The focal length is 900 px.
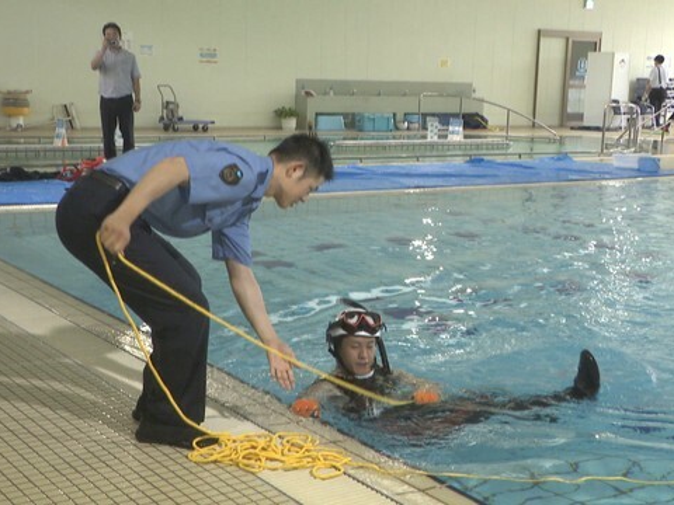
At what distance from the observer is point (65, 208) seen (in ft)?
10.4

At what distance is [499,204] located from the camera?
1113 centimetres

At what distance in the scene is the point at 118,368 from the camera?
4262 mm

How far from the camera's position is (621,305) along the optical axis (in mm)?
6629

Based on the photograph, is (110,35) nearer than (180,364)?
No

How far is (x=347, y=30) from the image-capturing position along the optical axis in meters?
22.6

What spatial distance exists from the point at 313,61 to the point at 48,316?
707 inches

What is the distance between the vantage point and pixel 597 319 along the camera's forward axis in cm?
628

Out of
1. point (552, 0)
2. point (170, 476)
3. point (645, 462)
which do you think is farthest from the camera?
point (552, 0)

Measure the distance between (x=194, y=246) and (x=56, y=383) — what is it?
433 cm

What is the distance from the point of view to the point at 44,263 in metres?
7.19

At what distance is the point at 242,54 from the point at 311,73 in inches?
73.7

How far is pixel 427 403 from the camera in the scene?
169 inches

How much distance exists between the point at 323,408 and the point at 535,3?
75.2ft

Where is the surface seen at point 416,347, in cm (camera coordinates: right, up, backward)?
(50, -60, -563)

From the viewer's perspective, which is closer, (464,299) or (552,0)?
(464,299)

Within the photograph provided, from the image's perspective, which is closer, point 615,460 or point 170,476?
point 170,476

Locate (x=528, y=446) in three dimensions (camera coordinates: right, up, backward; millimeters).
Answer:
(853, -866, -3981)

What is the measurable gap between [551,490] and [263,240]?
18.2 ft

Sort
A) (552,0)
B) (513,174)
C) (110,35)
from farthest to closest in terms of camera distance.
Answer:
(552,0) > (513,174) > (110,35)

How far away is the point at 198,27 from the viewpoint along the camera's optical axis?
20782 mm

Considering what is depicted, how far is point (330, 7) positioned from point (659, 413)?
19.1 meters

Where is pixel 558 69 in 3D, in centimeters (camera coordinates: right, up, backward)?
(643, 532, -2596)
